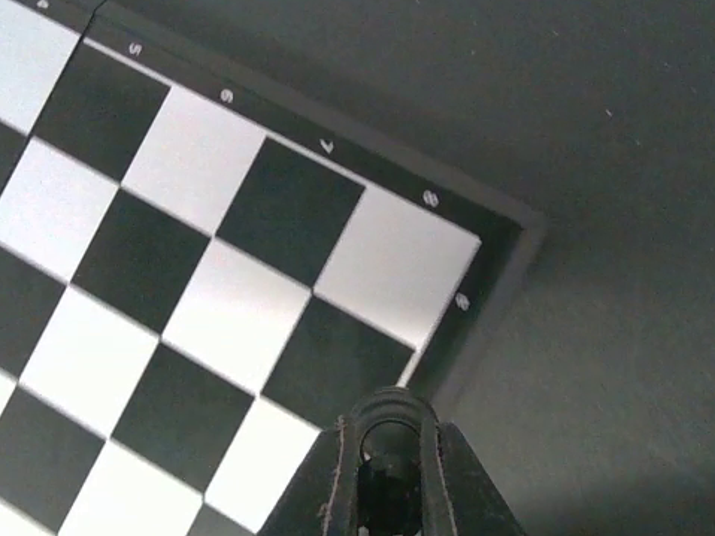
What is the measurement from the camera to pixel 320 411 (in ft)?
0.507

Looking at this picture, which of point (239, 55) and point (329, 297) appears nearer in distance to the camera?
point (329, 297)

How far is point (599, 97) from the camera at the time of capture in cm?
16.2

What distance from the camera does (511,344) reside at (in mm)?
163

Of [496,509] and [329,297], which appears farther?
[329,297]

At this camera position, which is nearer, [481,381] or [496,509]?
[496,509]

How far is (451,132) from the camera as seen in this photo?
0.167 metres

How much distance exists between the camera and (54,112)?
169 mm

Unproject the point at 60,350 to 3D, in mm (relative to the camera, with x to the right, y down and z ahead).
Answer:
(-83, 23, 166)

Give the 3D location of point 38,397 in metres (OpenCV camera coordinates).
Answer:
(-0.090, 0.037, 0.166)

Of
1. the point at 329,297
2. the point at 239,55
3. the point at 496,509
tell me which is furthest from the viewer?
the point at 239,55

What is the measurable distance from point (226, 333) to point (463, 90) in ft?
0.314

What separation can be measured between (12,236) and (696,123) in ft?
0.643

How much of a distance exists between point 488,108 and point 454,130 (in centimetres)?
1.2

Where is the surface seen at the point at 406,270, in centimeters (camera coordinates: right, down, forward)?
(1.3, 0.1, 15.2)

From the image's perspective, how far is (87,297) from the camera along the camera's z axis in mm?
165

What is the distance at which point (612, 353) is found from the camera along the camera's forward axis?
0.159 m

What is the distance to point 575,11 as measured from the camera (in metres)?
0.163

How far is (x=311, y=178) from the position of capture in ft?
0.515

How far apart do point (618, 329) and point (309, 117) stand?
0.103 metres

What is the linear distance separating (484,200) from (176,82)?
3.60 inches

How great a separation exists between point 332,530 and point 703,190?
14.5 centimetres

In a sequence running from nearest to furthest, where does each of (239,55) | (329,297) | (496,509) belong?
(496,509), (329,297), (239,55)
